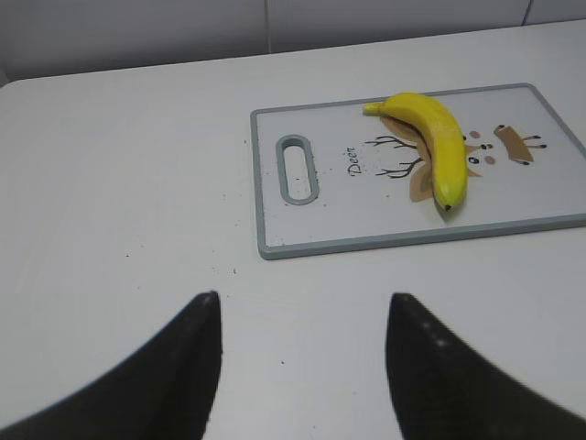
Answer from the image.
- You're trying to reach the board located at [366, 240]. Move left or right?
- Right.
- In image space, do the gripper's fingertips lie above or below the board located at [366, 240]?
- Below.
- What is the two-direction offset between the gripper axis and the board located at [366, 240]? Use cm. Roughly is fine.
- 6 cm to the right, 11 cm down.
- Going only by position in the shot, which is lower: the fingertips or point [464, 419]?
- Point [464, 419].
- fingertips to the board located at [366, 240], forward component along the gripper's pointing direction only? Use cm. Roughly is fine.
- Around 28 cm.
